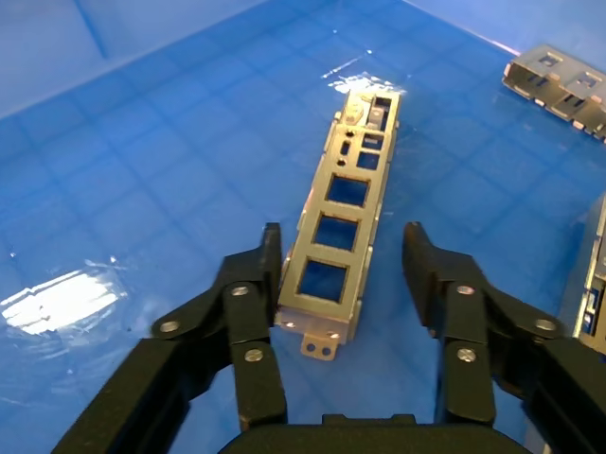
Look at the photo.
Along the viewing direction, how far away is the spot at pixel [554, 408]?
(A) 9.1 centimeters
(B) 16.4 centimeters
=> A
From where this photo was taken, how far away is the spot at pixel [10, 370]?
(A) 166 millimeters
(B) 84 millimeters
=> A
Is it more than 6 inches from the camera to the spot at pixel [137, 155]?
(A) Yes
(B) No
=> A
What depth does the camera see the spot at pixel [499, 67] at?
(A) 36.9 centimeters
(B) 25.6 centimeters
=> B
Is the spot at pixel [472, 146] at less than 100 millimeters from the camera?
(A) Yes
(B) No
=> B
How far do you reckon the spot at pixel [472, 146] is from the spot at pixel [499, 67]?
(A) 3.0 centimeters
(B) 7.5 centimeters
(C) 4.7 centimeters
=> B
